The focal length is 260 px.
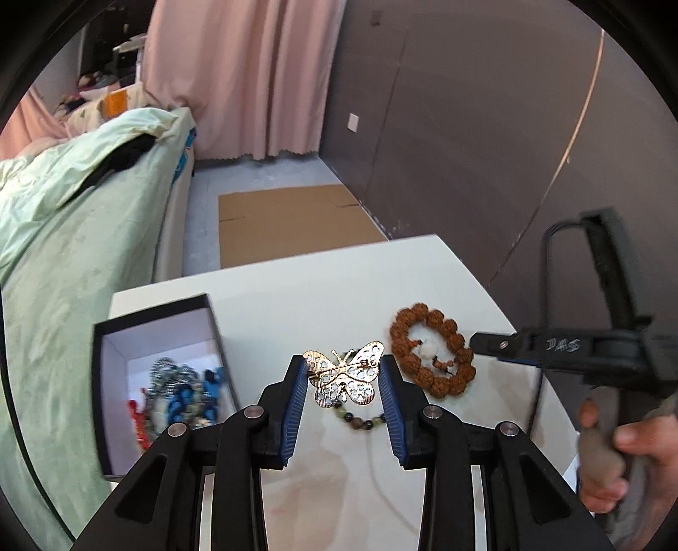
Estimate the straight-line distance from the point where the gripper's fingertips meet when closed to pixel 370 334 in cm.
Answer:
11.4

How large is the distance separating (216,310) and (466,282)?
293 mm

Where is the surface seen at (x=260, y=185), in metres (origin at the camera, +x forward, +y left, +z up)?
(1.252, 0.427, 0.582)

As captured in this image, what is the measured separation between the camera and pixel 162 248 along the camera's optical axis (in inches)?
19.76

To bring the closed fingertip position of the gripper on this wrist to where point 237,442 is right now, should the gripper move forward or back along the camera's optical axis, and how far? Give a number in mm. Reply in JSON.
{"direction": "back", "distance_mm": 71}

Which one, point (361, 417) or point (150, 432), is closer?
point (150, 432)

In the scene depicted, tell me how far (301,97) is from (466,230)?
119.8cm

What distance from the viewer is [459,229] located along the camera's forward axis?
723 mm

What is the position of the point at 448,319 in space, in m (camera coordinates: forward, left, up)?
(0.248, -0.108, -0.025)

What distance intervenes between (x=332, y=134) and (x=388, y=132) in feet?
1.876

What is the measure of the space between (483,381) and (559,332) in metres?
0.131

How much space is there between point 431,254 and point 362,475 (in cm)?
27.7

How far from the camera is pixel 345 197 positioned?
1261 millimetres

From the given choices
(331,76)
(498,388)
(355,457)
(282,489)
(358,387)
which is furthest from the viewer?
(331,76)

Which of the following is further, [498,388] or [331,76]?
[331,76]

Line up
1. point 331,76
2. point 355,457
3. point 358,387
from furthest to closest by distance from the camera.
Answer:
point 331,76
point 355,457
point 358,387

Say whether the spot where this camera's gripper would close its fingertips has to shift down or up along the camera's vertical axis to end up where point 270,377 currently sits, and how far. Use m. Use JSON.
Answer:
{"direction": "down", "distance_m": 0.032}

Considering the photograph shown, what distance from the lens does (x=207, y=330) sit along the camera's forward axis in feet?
0.638

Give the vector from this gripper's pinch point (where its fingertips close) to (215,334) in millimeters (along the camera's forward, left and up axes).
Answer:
(24, 81, 9)

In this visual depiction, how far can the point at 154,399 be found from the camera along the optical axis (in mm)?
151

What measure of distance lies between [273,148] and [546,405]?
65.58 inches

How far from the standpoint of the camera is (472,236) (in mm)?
682

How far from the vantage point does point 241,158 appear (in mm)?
1446

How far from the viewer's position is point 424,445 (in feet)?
0.206

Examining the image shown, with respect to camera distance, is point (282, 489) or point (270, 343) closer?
point (282, 489)

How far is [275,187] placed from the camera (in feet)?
4.084

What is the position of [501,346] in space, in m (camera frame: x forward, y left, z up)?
(0.158, -0.114, -0.036)
